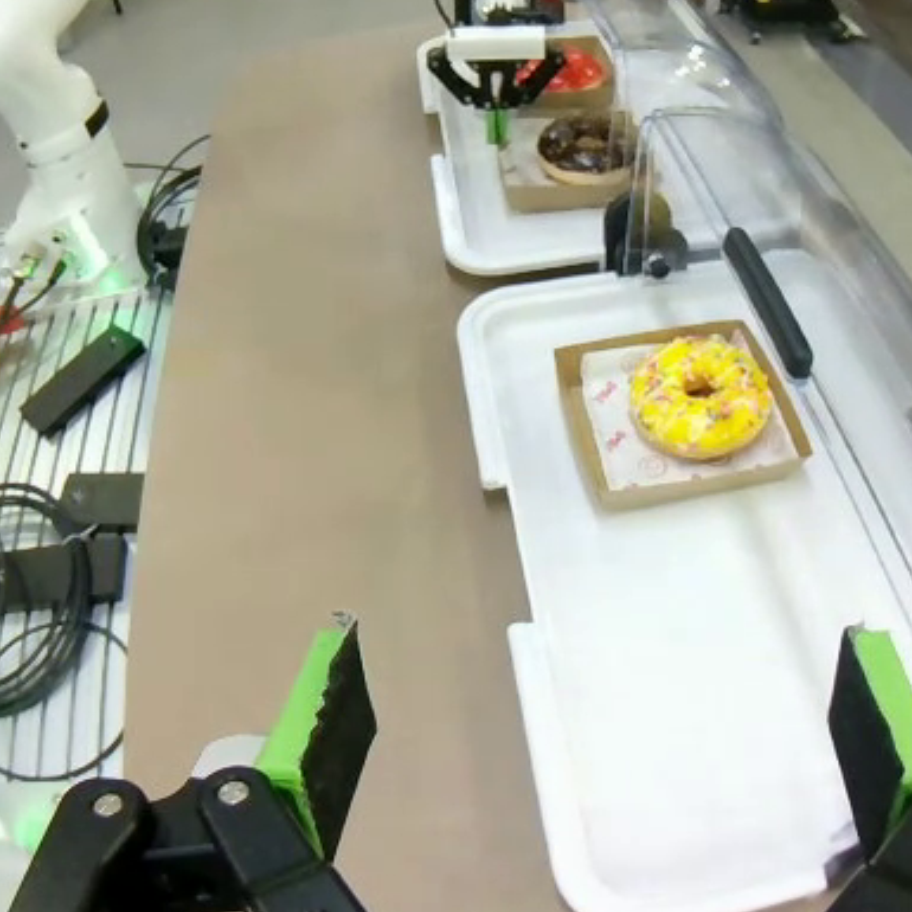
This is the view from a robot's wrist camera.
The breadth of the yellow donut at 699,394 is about 93 mm.
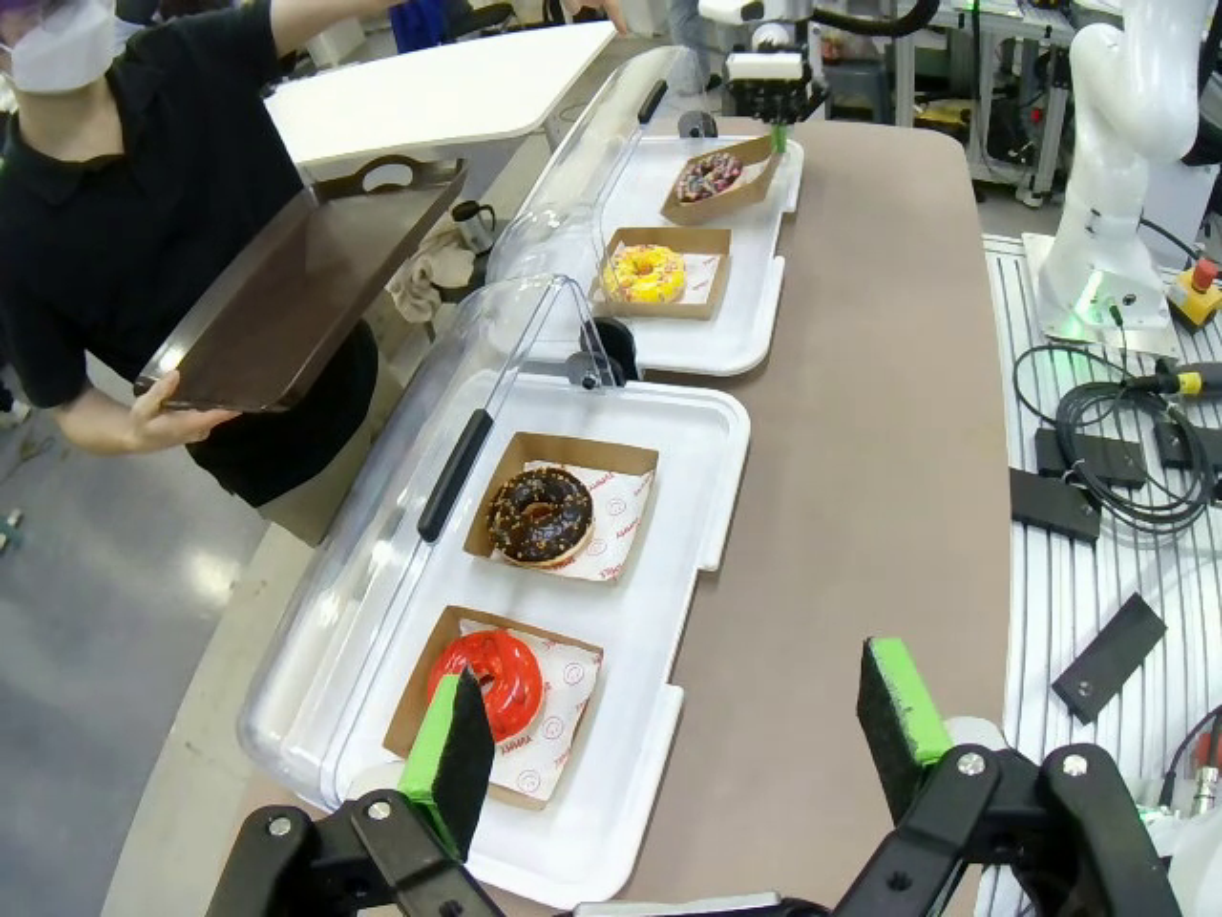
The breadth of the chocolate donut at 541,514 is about 89 mm.
